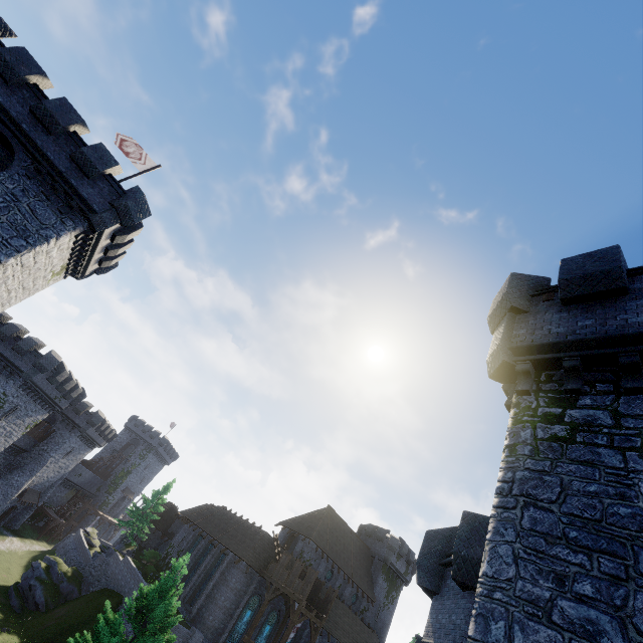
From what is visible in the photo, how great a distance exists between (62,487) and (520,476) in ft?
247

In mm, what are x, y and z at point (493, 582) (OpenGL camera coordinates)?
(2916, -4413, -5441)

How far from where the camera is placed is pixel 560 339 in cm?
807

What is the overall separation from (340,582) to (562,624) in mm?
46679

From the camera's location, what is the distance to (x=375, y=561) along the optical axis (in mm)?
47812

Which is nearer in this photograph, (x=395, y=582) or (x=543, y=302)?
(x=543, y=302)

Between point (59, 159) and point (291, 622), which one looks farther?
point (291, 622)

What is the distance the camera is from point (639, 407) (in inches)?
246

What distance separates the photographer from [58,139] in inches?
659

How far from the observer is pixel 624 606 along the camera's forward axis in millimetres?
4395

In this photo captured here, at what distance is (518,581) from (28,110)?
25672 mm

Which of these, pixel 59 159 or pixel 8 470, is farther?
pixel 8 470

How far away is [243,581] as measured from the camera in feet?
100

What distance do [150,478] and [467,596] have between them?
86.9 meters

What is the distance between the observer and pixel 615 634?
425 centimetres

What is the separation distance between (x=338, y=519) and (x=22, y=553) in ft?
138

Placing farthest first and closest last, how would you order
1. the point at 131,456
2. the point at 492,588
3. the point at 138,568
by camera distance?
the point at 131,456, the point at 138,568, the point at 492,588

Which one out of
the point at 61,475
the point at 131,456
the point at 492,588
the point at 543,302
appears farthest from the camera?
the point at 131,456

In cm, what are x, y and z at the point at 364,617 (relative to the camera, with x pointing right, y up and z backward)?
(570, -3949, -4291)

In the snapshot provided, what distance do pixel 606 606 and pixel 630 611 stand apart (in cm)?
25

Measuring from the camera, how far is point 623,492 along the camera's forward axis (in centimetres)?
536

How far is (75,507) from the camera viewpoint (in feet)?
188

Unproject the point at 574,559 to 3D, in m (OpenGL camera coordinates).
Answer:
(3.98, -3.74, -5.06)
